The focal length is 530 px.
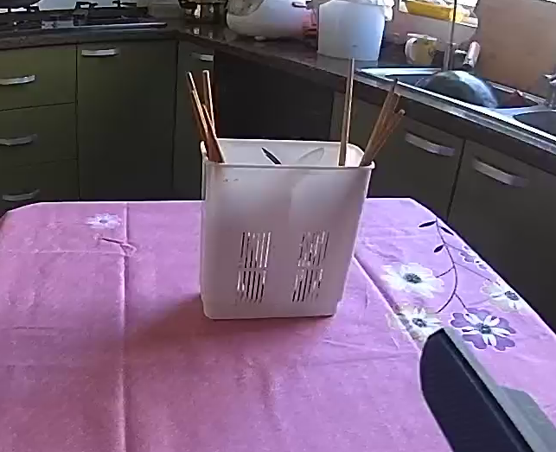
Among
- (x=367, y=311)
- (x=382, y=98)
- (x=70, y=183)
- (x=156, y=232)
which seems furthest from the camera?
(x=70, y=183)

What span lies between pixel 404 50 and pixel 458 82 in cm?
48.5

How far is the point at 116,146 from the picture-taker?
197.0cm

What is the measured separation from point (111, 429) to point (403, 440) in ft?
0.717

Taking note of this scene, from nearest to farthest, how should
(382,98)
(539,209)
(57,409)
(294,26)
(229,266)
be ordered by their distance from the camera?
1. (57,409)
2. (229,266)
3. (539,209)
4. (382,98)
5. (294,26)

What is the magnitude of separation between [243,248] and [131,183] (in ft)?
5.693

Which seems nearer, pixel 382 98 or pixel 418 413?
pixel 418 413

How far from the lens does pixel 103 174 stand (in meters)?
1.990

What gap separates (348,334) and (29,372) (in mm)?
288

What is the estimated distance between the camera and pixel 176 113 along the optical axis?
203.7cm

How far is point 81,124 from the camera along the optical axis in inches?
72.64

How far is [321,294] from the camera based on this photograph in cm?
50.2

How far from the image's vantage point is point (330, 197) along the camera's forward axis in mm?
451

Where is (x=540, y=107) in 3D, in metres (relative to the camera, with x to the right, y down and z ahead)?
(0.662, -0.277, 1.187)

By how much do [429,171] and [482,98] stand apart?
28.7cm

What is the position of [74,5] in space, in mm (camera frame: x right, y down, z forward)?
(-889, -984, 2104)

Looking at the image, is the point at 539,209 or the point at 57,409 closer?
the point at 57,409

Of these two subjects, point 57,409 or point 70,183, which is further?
point 70,183

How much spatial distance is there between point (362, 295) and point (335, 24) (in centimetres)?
112.3

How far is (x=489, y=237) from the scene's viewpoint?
3.289 ft

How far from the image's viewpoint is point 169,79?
1972 millimetres

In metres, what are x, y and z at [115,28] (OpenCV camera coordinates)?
(-0.582, -0.723, 1.781)

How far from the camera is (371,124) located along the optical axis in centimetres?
121.2
